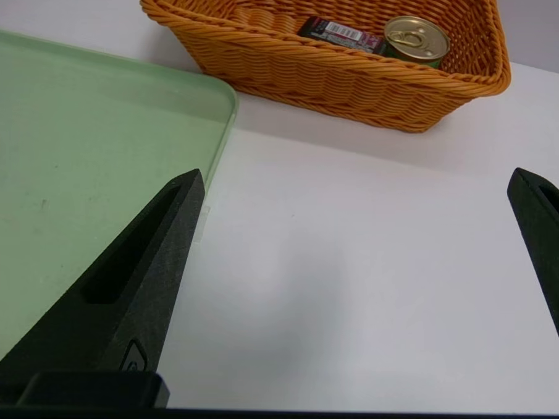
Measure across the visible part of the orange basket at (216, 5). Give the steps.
Real size ≈ 26.1 cm
Edges: (190, 53), (506, 53)
Size in the image = 506 − 190 = 316 px
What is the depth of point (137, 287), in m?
0.07
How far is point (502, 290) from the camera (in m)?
0.30
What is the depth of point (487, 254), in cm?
31.9
